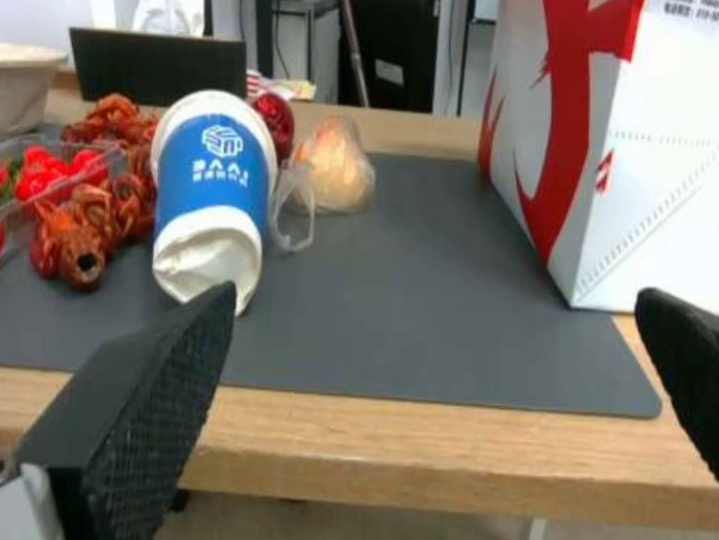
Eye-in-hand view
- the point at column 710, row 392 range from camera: 9.1cm
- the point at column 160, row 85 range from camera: 75.0cm
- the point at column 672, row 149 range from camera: 29.7cm
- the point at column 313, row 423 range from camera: 24.3cm
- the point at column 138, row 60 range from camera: 73.7cm
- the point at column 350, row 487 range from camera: 22.6cm
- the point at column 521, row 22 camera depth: 39.8cm
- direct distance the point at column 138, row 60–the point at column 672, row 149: 70.3cm
